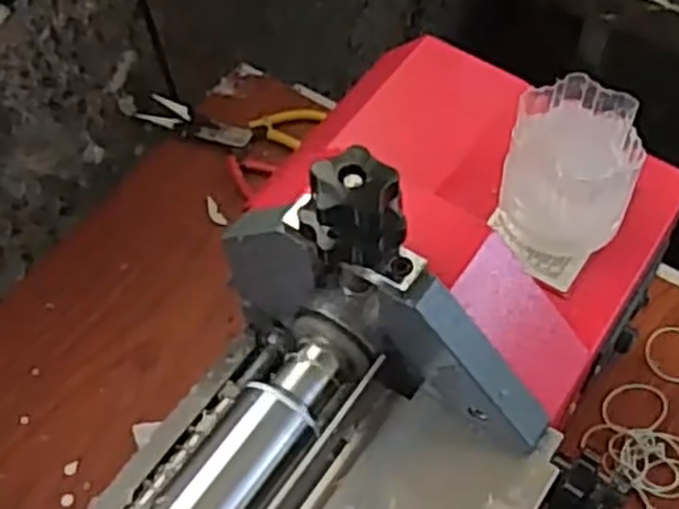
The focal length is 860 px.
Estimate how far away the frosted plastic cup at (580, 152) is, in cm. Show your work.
Endpoints: (573, 73), (573, 255)
True size ≈ 10.5 cm
Size in the image = 255 - 73 = 182 px
Distance = focal length * true size / size in the image = 860 * 10.5 / 182 = 49.6 cm
